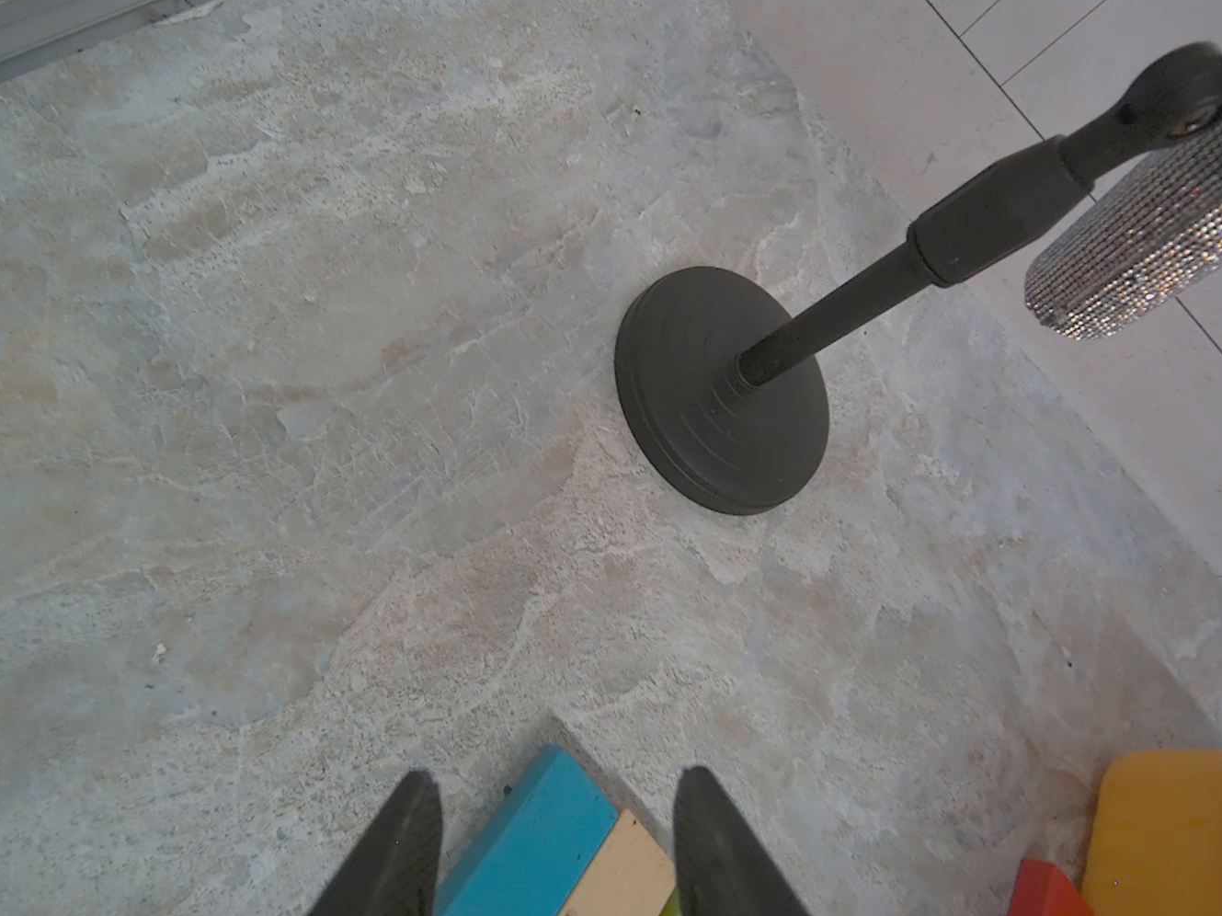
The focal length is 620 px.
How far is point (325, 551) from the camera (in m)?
0.20
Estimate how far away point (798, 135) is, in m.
0.38
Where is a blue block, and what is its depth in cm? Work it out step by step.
Position in the image: (503, 891)
Edges: (474, 841), (566, 901)
Apparent size = √((566 - 474)² + (901 - 841)²) = 110 px
Actual size ≈ 3.2 cm
Depth = focal length · actual size / apparent size = 620 · 3.2 / 110 = 18.0 cm
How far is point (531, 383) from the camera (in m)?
0.25
